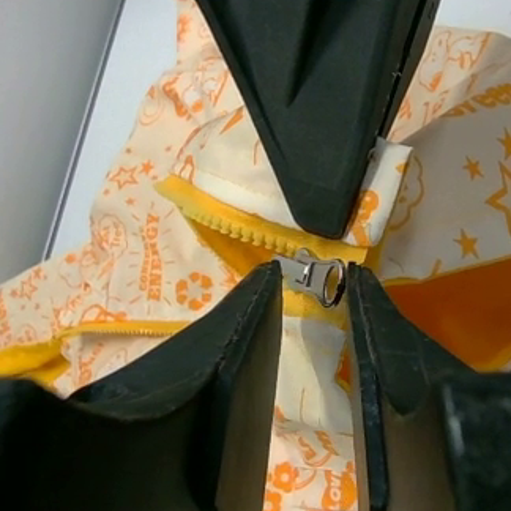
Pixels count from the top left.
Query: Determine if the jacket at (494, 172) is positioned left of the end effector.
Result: No
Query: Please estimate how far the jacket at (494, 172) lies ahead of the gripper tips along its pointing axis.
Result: Around 0.059 metres to go.
